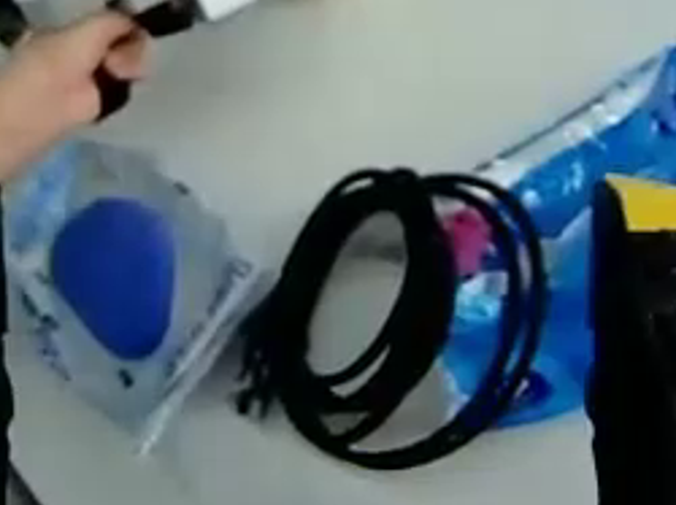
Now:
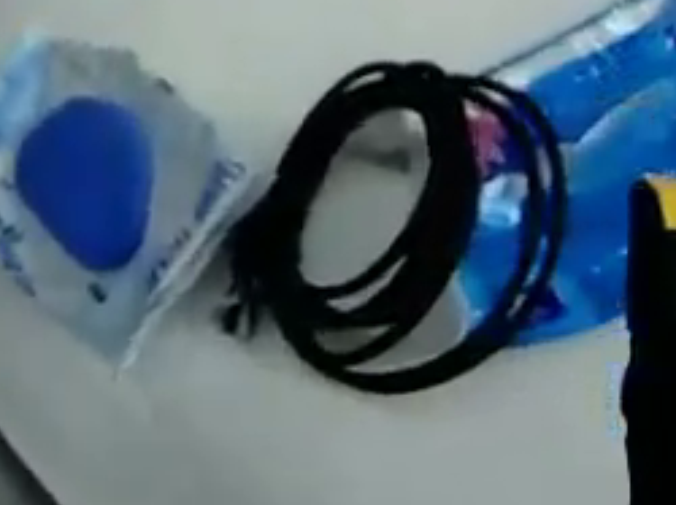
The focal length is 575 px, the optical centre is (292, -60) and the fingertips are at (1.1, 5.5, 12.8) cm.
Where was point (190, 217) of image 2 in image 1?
[204, 310]
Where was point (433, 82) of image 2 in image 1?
[409, 188]
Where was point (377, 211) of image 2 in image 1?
[374, 302]
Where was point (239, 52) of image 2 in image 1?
[252, 154]
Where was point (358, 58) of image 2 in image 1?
[351, 164]
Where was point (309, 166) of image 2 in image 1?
[313, 263]
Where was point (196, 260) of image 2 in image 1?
[209, 349]
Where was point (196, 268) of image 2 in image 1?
[210, 356]
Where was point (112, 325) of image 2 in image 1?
[138, 407]
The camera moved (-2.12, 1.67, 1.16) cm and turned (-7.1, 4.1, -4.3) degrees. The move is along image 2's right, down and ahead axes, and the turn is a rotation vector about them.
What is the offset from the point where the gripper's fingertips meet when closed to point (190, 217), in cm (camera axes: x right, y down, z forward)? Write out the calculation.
In image 1: (204, 310)
Lens distortion: too large to triangulate
Depth ≈ 19.1 cm
Right of the camera ≈ -3.8 cm
Down from the camera ≈ 10.2 cm
Offset = (right, down, depth) - fingertips = (-3.8, 10.2, 19.1) - (1.1, 5.5, 12.8) = (-4.9, 4.7, 6.3) cm
Between the fingers? no
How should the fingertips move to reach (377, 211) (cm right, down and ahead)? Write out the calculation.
In image 1: (374, 302)
Lens distortion: large, but it mostly cancels out here
Without the rotation = (374, 302) rotated by (7.1, -4.1, 4.3) degrees = (306, 211)
Disparity in x = 306 - 377 = -71 px
Pixels from centre = 306 - 292 = 14 px
Depth = (focal length * move right - pixels from centre * move ahead) / disparity = (575 * (-2.12) - 14 * 1.16) / (-71) = (-1219 - 16.24) / (-71) = -1235.24 / (-71) = 17.4 cm
Right of the camera ≈ 2.8 cm
Down from the camera ≈ 9.0 cm
Offset = (right, down, depth) - fingertips = (2.8, 9.0, 17.4) - (1.1, 5.5, 12.8) = (1.7, 3.5, 4.6) cm
Between the fingers? no
